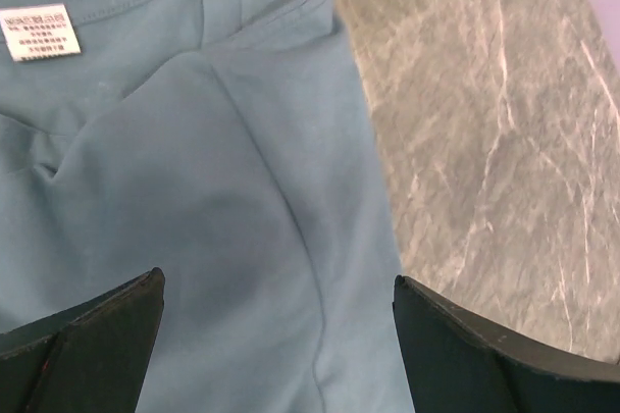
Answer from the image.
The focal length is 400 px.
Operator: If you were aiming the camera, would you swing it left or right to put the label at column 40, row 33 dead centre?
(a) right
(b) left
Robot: b
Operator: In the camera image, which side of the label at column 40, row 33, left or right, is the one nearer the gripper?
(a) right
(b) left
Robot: a
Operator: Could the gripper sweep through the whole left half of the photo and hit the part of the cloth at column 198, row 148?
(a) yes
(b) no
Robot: a
